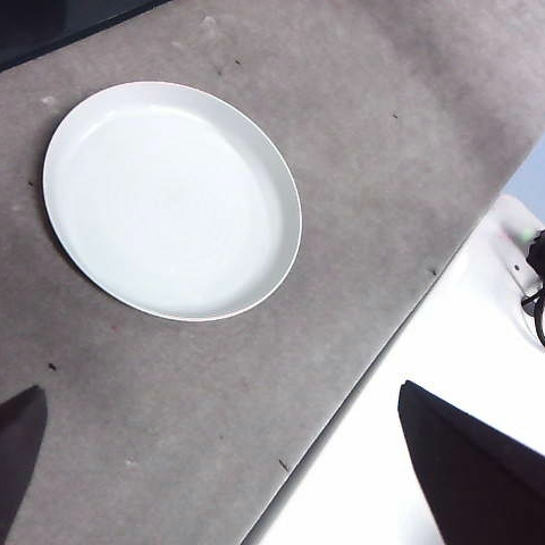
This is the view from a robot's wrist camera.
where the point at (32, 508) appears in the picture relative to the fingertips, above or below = below
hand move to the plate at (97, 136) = left 9 cm; up 3 cm; forward 27 cm
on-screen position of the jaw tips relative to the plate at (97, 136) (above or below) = below
